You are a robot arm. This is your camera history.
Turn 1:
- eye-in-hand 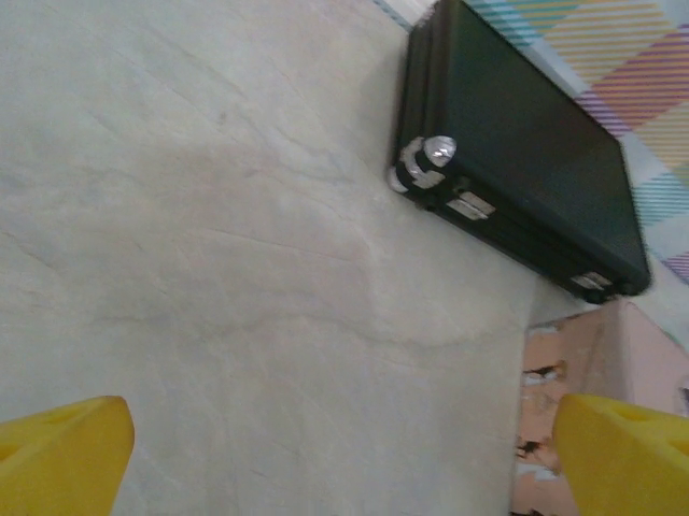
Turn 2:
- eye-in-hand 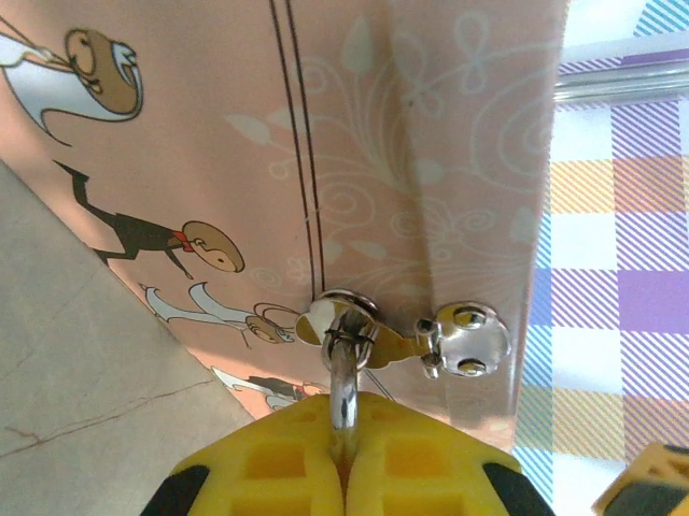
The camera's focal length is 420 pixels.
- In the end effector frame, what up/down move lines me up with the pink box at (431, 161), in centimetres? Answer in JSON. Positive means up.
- {"up_cm": 5.9}
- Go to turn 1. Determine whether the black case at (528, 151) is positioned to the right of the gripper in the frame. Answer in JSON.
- {"result": true}
